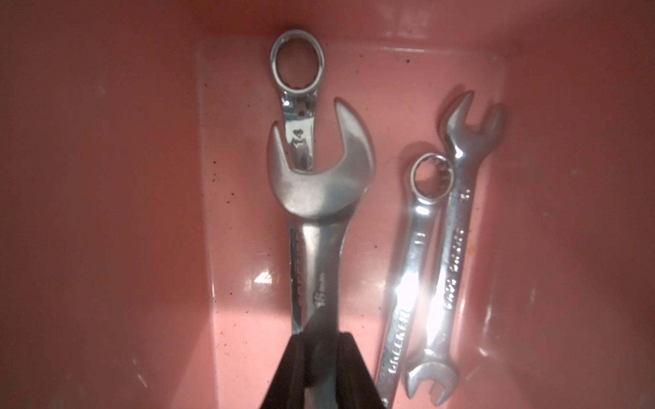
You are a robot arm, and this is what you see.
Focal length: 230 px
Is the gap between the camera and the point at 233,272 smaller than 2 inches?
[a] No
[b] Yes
[a] No
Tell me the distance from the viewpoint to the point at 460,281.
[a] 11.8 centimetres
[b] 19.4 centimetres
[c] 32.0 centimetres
[a] 11.8 centimetres
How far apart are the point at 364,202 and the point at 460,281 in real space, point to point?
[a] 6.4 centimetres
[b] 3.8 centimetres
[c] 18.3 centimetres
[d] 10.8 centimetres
[a] 6.4 centimetres
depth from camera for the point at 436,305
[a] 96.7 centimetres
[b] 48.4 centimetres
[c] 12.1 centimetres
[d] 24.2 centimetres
[c] 12.1 centimetres
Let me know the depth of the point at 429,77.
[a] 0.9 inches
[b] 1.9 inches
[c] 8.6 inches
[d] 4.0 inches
[d] 4.0 inches
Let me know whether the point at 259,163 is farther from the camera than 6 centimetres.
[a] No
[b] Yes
[b] Yes
